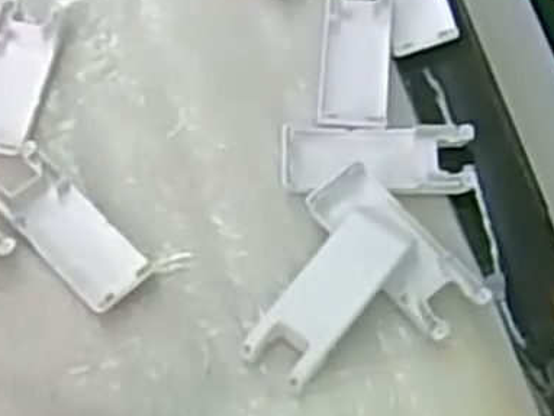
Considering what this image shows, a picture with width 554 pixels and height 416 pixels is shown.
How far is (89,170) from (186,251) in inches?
2.82

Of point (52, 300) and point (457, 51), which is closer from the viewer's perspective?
point (52, 300)

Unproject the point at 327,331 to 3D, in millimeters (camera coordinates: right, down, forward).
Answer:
(26, 63, 567)

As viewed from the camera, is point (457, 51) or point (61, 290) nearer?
point (61, 290)

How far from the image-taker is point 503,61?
67.2 cm

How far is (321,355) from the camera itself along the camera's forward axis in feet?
1.843

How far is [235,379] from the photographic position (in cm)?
56.7

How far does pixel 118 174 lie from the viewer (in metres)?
0.613

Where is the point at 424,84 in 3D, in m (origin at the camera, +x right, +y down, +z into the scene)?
(0.085, -0.071, 0.648)

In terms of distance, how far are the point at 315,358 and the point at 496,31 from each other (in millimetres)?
247

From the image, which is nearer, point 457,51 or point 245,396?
point 245,396

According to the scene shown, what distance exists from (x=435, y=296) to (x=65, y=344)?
0.193 metres

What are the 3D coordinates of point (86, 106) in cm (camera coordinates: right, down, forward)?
(-10.8, -5.7, 63.6)

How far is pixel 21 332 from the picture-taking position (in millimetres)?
579

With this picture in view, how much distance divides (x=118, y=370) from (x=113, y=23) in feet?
0.698

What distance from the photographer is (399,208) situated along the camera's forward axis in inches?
23.67

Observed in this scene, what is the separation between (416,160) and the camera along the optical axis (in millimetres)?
619

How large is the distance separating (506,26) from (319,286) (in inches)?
8.52

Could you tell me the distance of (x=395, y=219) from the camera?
59.6cm

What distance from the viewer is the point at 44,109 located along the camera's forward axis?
0.634 m

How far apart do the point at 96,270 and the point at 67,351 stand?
45 mm
